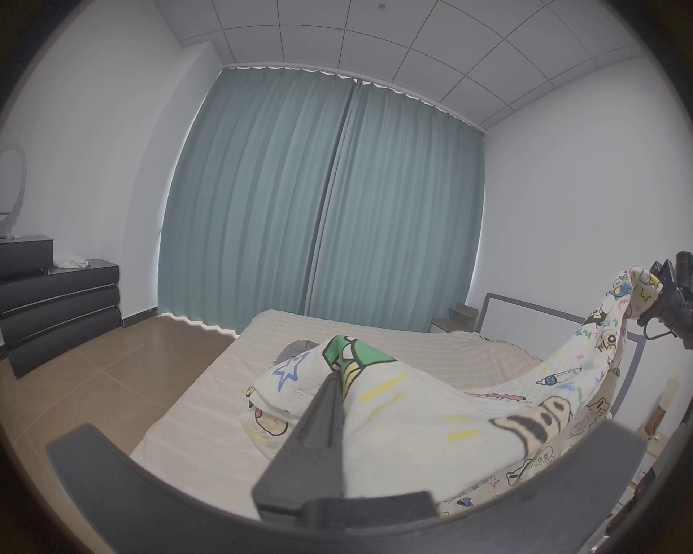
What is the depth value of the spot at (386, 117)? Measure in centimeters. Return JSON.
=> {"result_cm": 154.2}
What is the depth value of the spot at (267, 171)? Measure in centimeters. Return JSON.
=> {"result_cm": 146.5}
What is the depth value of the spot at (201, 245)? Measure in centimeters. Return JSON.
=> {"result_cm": 147.2}
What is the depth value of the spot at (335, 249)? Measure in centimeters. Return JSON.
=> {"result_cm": 162.9}
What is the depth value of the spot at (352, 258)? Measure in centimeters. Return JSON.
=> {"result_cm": 165.7}
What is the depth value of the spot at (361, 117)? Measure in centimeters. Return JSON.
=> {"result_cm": 151.0}
